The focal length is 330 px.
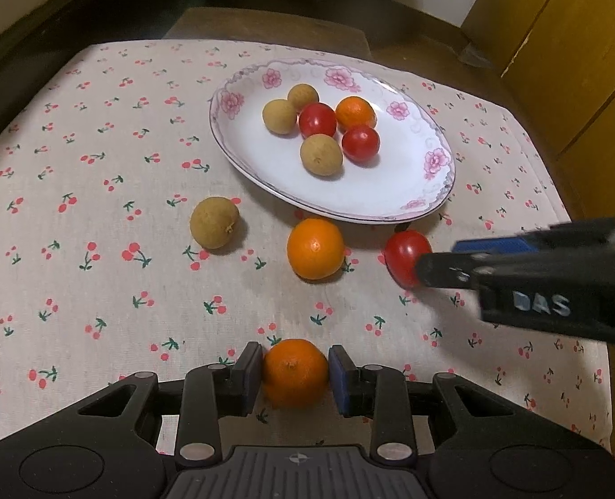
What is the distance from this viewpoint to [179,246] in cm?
19.2

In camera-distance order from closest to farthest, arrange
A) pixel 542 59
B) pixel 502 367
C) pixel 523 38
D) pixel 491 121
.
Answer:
pixel 502 367 < pixel 491 121 < pixel 542 59 < pixel 523 38

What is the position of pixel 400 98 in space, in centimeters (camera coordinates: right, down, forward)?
(8.6, -14.1, 28.2)

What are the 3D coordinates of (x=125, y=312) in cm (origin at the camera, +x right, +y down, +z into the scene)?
(-10.1, 3.4, 16.4)

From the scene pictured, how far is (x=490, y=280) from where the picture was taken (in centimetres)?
10.8

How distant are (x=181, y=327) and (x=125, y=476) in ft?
0.425

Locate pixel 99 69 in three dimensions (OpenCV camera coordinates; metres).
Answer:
(-0.219, -0.200, 0.271)

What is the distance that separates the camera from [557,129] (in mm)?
712

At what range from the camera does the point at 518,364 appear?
206 mm

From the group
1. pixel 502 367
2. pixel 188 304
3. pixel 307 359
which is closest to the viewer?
pixel 307 359

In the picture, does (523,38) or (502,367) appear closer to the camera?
(502,367)

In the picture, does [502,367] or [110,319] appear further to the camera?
[502,367]

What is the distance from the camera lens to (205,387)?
8.8cm

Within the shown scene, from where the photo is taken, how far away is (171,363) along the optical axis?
158 mm

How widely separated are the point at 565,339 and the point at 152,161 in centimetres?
37.4

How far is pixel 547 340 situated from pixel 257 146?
0.931ft

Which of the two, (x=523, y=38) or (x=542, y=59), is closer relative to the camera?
(x=542, y=59)

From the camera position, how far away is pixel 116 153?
0.708 feet

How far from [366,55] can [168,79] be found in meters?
0.274

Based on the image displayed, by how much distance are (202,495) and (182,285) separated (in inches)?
5.84

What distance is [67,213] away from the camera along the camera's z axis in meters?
0.182

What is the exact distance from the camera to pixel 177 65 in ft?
0.963

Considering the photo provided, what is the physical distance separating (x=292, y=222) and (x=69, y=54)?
0.364m
